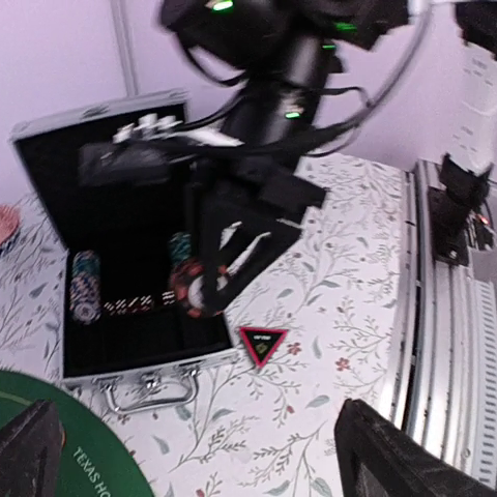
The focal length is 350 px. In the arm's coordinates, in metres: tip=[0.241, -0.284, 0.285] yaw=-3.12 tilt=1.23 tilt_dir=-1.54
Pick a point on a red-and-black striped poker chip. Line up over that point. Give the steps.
Red-and-black striped poker chip: at (189, 269)
Where the gripper would land: (211, 493)
Gap right in the picture ≈ -0.009 m
Gap up in the picture ≈ 0.130 m
Picture right, in the arm's axes = (cos(yaw), sin(yaw)) = (cos(-3.12), sin(-3.12)) = (-1.000, -0.022)
Picture up, in the arm's axes = (-sin(yaw), cos(yaw)) = (0.022, -1.000)
Move = gap right · picture right + gap up · picture up = -0.009 · (-1.000, -0.022) + 0.130 · (0.022, -1.000) = (0.012, -0.130) m
New position = tip + move = (0.241, -0.284) + (0.012, -0.130) = (0.253, -0.414) m
Length of the move = √(0.012² + (-0.130)²) = 0.131 m
Already lined up (within 0.02 m)? 0.131 ≥ 0.02, so no
